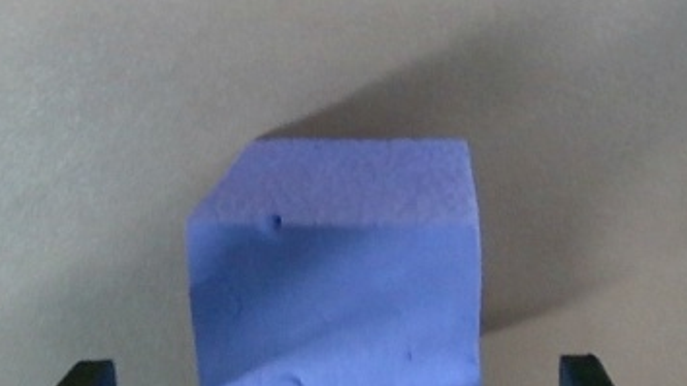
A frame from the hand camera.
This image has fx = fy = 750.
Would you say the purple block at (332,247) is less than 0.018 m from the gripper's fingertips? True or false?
False.
